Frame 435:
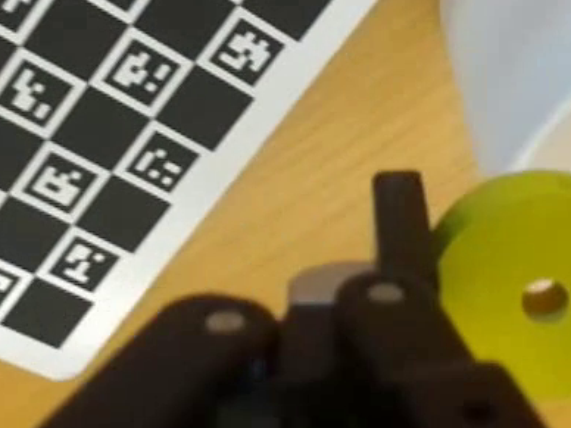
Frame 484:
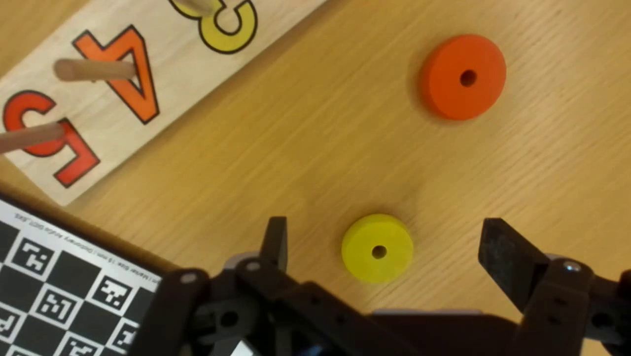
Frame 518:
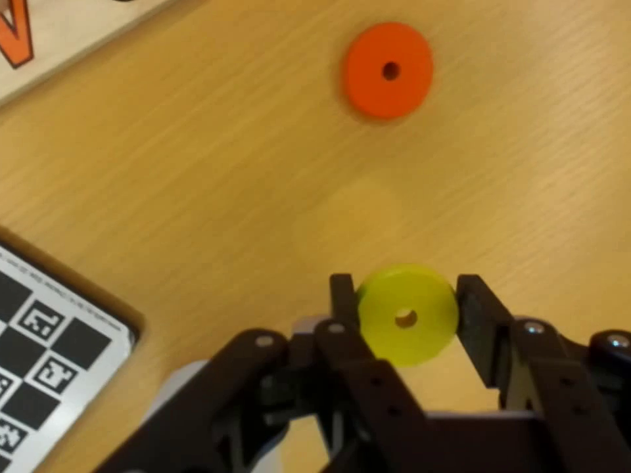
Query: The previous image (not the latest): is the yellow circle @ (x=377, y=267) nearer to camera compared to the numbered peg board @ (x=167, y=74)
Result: no
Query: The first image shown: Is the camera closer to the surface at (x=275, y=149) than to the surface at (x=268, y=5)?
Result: no
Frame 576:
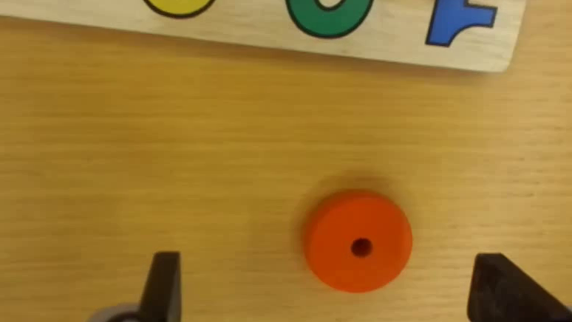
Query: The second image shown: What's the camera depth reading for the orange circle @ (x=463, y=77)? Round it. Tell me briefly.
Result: About 6in from the camera.
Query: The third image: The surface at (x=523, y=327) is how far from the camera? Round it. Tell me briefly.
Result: That's 5in.
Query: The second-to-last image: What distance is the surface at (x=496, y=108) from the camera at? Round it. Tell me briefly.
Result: Roughly 8in.
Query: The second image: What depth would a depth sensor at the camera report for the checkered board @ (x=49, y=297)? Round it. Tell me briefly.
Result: That's 7in.
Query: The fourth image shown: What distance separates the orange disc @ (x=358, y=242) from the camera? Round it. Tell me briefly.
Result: I'd estimate 8in.
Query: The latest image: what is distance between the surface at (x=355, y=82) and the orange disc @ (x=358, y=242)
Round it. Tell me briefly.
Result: roughly 2in
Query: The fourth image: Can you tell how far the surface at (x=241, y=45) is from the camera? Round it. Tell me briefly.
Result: Its depth is about 7in.
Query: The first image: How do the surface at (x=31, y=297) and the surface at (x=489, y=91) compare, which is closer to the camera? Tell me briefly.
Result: The surface at (x=489, y=91) is the nearer one.
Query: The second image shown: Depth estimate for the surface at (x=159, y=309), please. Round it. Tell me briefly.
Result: The surface at (x=159, y=309) sits about 4in away.
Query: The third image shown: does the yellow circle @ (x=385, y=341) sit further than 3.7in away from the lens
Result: yes
